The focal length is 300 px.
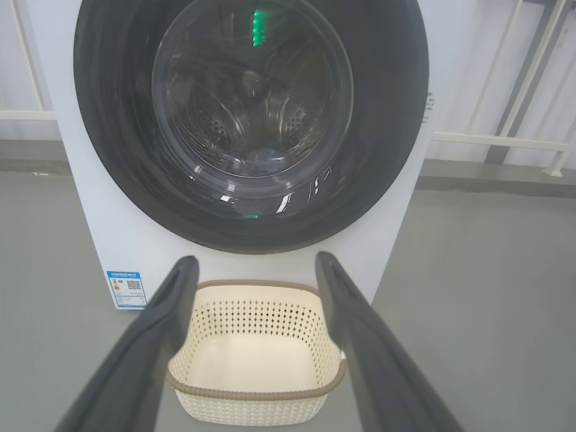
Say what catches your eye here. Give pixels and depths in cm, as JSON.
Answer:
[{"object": "cream perforated basket", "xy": [253, 410], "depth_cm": 40.2}, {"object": "white front-loading washing machine", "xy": [121, 240], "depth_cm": 51.3}]

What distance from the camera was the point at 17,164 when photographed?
97.3 cm

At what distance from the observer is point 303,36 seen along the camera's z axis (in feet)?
1.28

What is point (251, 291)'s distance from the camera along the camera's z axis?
22.43 inches

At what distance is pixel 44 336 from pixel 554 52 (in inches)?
76.50

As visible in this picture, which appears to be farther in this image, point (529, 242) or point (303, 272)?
point (529, 242)

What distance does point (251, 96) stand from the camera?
0.46m

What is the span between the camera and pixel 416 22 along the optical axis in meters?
0.36

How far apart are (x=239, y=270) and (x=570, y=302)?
0.89m

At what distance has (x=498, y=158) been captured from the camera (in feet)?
5.05

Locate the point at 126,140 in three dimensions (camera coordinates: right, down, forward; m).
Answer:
(-0.232, -0.109, 0.401)

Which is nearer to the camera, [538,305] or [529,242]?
[538,305]

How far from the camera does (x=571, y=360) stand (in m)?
0.64

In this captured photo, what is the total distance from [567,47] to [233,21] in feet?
4.97

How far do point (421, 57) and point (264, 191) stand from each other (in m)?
0.30

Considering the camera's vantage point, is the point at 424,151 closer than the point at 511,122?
Yes

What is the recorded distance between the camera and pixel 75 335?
0.56 metres

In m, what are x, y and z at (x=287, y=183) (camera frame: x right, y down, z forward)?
(-0.002, -0.056, 0.511)
